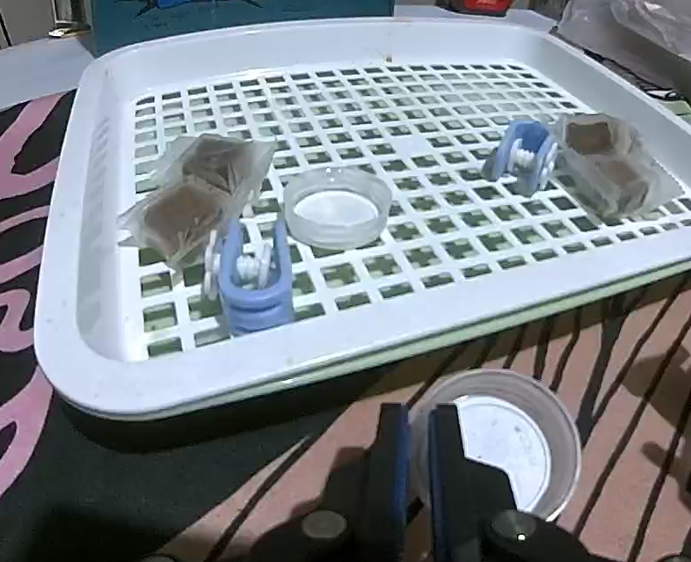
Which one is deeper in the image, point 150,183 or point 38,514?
point 150,183
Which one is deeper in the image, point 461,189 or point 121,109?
point 121,109
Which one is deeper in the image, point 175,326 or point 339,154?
point 339,154
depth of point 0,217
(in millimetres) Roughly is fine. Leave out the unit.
223
